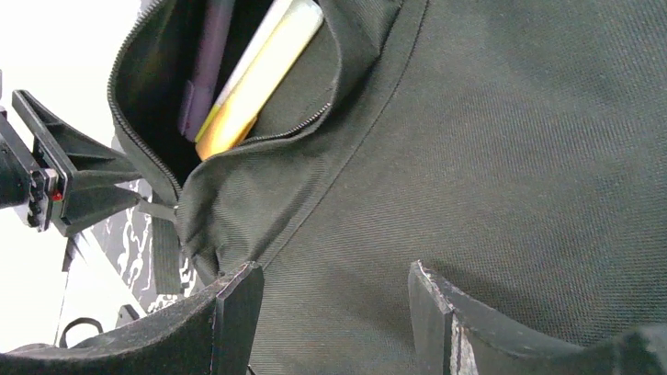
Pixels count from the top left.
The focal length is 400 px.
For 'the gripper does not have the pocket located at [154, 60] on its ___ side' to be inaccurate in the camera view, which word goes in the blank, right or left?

left

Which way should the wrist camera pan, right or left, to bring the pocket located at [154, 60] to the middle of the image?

left

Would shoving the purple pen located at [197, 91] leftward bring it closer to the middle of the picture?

no

